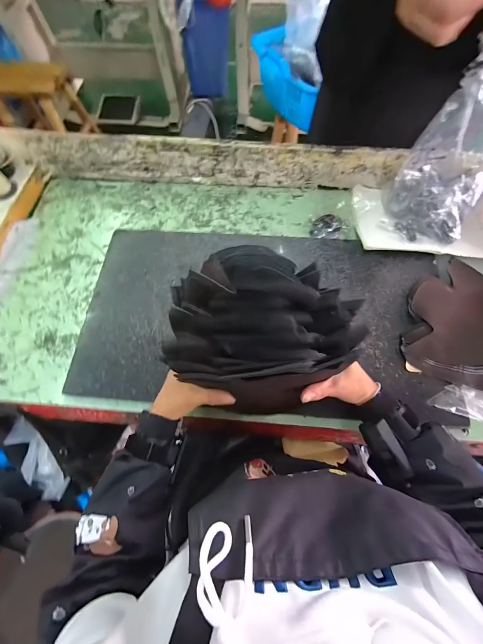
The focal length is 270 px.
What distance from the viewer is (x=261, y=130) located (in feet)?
5.884

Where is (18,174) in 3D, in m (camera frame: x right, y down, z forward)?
(-0.518, -0.343, 0.621)

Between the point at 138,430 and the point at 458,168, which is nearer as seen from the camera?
the point at 138,430

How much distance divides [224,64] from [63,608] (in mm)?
2201

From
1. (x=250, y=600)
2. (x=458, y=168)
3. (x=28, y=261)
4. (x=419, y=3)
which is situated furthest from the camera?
(x=28, y=261)

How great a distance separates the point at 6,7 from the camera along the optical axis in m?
1.598

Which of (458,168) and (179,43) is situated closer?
(458,168)

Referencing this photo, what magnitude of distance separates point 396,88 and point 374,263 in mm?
309

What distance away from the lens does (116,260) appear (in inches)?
20.90

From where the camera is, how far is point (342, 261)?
0.512 meters

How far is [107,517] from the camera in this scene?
295 mm

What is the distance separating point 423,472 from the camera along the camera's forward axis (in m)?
0.312

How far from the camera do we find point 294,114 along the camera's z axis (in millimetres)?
1083

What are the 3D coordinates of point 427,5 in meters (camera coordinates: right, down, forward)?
(0.186, -0.317, 0.267)

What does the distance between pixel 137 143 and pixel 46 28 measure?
2.251 m

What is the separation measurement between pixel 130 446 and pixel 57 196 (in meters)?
0.621

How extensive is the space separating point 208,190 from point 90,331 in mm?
418

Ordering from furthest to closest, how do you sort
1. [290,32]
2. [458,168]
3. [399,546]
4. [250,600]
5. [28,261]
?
[290,32], [28,261], [458,168], [399,546], [250,600]

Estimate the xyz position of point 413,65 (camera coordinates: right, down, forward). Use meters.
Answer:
(0.287, -0.429, 0.447)

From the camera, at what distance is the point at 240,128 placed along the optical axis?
184.0 centimetres

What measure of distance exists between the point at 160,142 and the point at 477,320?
0.702m

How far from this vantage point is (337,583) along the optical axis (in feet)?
0.648
